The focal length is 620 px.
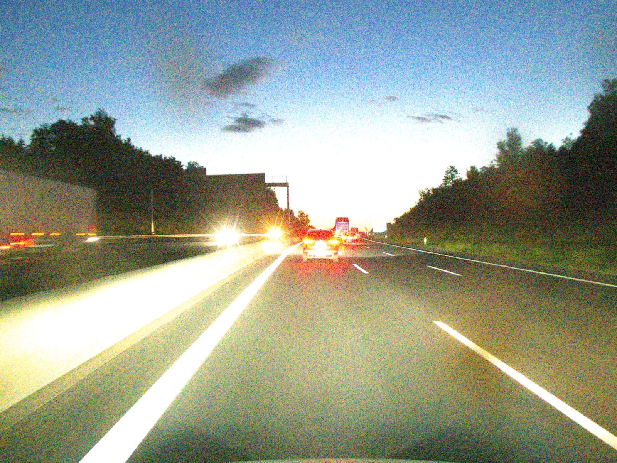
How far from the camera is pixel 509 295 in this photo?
1592cm

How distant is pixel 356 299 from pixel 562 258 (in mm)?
23123

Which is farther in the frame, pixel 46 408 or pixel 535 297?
pixel 535 297

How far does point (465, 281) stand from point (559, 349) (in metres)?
12.4

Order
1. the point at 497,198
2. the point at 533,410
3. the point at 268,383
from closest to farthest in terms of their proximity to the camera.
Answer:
the point at 533,410
the point at 268,383
the point at 497,198

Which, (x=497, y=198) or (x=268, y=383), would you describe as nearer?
(x=268, y=383)

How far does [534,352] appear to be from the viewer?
8.30 m

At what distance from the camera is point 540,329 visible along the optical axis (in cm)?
1034

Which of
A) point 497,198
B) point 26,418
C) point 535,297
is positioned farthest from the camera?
point 497,198

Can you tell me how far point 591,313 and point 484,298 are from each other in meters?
3.08

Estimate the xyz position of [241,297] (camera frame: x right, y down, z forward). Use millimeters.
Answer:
(-1522, 1435, 14238)

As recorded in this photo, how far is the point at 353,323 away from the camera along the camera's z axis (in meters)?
10.7

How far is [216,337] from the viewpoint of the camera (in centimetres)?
903

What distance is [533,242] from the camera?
145ft

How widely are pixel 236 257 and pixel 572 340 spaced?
16383 mm

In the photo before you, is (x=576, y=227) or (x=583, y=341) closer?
(x=583, y=341)

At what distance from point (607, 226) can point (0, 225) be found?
32365 millimetres

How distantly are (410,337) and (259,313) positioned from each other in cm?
358

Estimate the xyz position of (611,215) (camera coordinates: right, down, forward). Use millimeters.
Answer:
(18048, -909, 36818)

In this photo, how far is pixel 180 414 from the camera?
215 inches

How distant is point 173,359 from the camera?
7496 mm

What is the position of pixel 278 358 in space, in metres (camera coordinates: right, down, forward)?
(-0.37, 1.49, 7.67)

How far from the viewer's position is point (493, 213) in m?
67.9
